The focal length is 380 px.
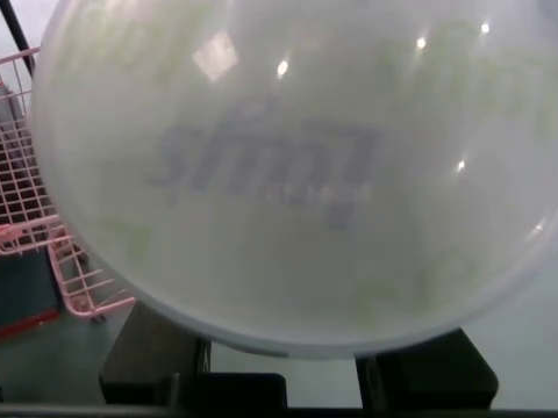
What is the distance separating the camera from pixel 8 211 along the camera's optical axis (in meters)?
0.58

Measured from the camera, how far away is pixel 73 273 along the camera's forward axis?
3.593ft

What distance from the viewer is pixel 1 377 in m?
0.96

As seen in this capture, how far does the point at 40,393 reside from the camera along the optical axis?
97.3 centimetres

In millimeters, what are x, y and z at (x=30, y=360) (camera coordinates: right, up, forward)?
(-683, -418, 993)

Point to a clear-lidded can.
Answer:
(303, 163)

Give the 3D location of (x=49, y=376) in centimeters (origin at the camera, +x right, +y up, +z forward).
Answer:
(-63.1, -46.2, 99.6)

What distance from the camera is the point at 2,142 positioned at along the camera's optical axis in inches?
25.62

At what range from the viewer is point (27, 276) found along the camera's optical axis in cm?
99.9

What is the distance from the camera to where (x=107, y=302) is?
1.06 meters

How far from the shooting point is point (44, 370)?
99.7 cm
